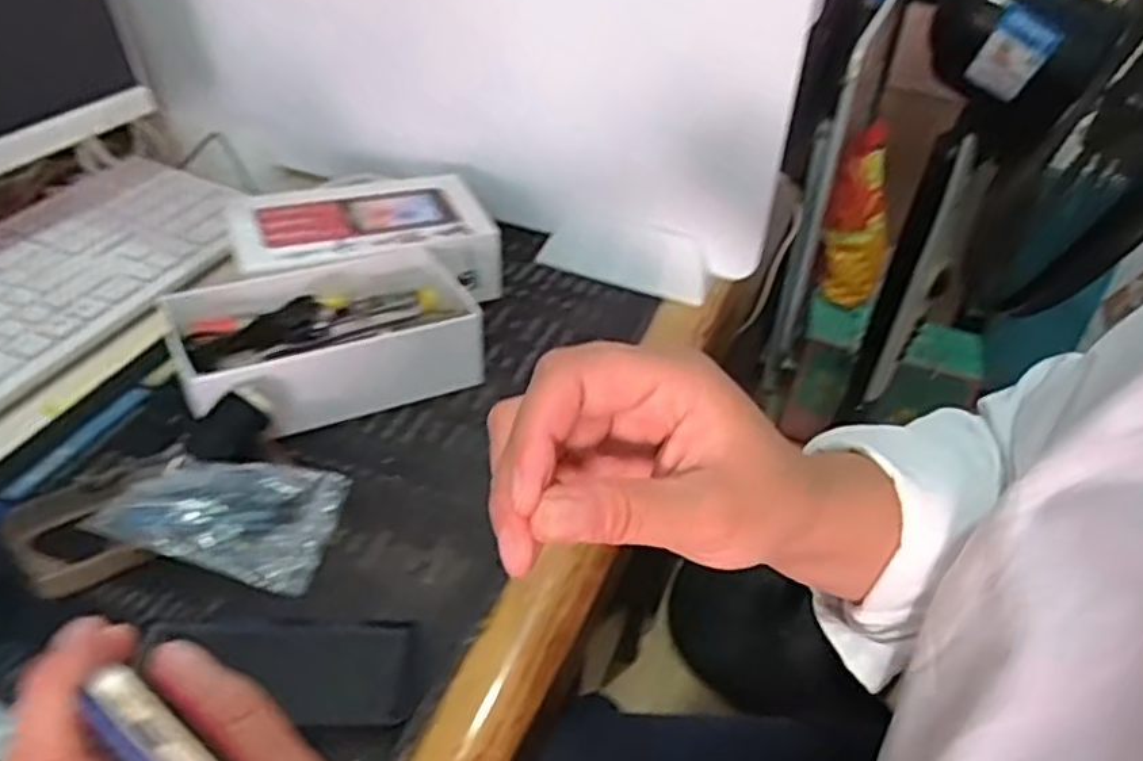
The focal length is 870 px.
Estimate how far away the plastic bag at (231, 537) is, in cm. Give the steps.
Opposite edges: (110, 497), (318, 567)
Physical span: about 11.2 cm
Span in pixels = sqrt((318 - 110)^2 + (567 - 497)^2) = 219 px
Depth = focal length * physical span / span in pixels = 870 * 11.2 / 219 = 44.5 cm
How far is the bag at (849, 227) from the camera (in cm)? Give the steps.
Opposite edges: (872, 122), (850, 310)
Physical span: about 37.2 cm
Span in pixels = sqrt((872 - 850)^2 + (310 - 122)^2) = 189 px
Depth = focal length * physical span / span in pixels = 870 * 37.2 / 189 = 171.2 cm
